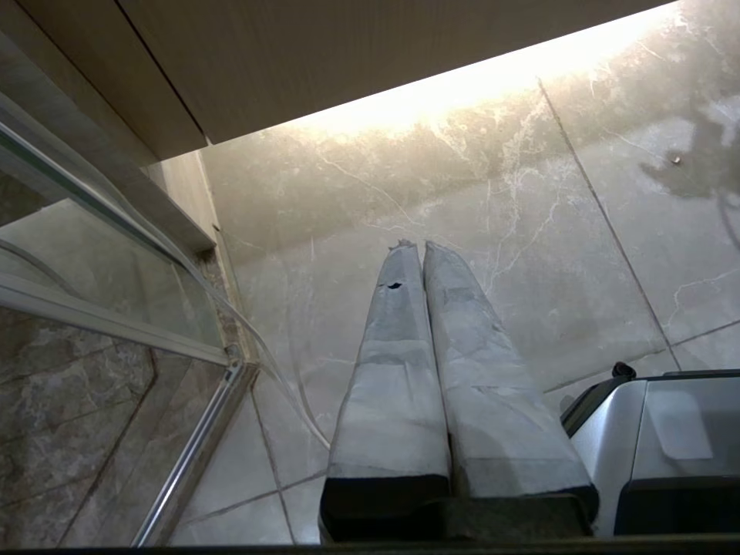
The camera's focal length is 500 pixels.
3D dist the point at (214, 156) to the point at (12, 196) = 48 cm
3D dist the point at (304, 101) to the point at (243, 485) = 48 cm
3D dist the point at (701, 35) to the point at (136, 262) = 93 cm
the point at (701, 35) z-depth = 82 cm
